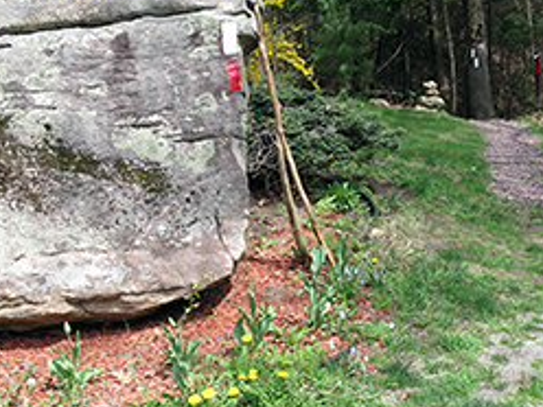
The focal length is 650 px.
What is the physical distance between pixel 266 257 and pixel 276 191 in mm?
1558

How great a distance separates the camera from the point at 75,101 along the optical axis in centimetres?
411

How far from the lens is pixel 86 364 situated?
3.88 m

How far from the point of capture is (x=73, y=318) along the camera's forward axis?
160 inches

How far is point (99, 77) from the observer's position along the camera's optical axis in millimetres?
4134

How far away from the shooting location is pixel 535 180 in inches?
316

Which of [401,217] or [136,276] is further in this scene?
[401,217]

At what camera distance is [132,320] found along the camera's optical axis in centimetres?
430

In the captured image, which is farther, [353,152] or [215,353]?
[353,152]

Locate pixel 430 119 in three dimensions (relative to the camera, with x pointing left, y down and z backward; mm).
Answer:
(-3027, -1600, -11992)

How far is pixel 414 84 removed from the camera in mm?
19884

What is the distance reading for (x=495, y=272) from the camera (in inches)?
207

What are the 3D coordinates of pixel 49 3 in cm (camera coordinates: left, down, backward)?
(133, -124, -415)

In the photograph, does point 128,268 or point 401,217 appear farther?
point 401,217

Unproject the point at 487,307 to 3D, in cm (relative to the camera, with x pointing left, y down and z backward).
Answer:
(-155, 74, -459)

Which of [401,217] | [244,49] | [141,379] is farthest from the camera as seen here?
[401,217]

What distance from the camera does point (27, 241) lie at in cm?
402

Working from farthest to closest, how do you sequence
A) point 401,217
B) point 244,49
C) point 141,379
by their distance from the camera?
point 401,217 > point 244,49 > point 141,379

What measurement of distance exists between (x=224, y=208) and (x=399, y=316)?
1.39 metres

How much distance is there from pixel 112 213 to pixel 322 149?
8.32ft

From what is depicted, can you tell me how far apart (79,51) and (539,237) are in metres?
4.40

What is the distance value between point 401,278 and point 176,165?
1895 millimetres

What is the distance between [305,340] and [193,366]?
0.69m
